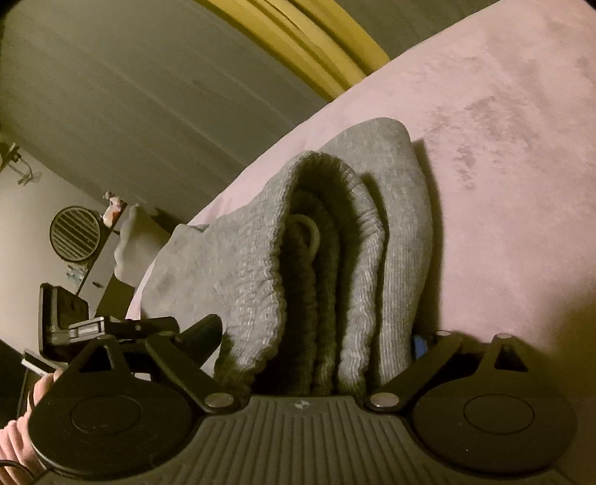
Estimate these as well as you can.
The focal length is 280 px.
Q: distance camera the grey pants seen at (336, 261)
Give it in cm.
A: approx. 14.5 cm
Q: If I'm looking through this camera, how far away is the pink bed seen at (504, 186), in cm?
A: approx. 12.5 cm
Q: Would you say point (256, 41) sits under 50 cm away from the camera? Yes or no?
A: no
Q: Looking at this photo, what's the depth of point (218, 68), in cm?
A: approx. 96.1 cm
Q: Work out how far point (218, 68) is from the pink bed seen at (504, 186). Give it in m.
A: approx. 1.174 m
